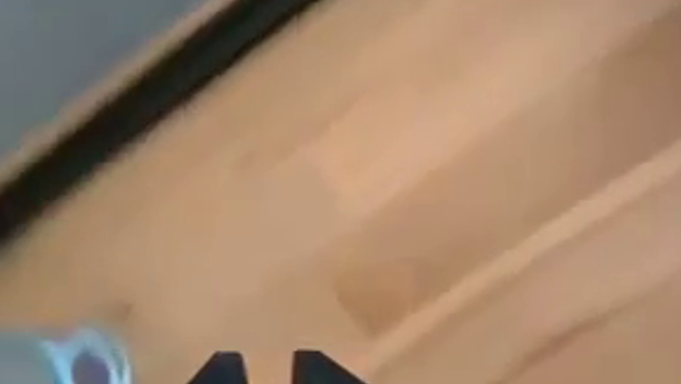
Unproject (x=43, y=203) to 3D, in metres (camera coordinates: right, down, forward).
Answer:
(-0.154, 0.005, 0.378)

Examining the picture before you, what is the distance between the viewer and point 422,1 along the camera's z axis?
376 millimetres

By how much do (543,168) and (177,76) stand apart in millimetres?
175

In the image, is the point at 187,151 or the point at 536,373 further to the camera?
the point at 187,151

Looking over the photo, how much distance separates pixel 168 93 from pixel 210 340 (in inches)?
4.90

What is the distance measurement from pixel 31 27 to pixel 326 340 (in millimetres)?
1163

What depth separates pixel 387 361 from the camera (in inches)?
14.11

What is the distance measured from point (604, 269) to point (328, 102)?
143 millimetres

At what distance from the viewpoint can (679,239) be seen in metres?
0.353

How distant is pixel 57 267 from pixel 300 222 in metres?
0.130

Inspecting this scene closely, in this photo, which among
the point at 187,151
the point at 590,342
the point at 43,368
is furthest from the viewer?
the point at 187,151

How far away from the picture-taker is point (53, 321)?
37.7 centimetres

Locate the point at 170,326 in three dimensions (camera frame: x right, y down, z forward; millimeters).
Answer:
(-85, 67, 370)

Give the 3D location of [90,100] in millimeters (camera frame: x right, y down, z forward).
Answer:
(-129, -48, 384)

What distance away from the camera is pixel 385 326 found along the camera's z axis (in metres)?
0.360

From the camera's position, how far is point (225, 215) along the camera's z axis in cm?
37.4

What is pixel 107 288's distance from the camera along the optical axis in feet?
1.233

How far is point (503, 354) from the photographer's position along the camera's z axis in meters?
0.354

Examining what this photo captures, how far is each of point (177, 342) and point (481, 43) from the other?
7.89 inches

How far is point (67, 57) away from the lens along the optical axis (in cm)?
130.4

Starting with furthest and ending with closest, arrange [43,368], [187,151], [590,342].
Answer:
[187,151] > [590,342] > [43,368]

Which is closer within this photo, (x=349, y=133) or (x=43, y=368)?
(x=43, y=368)
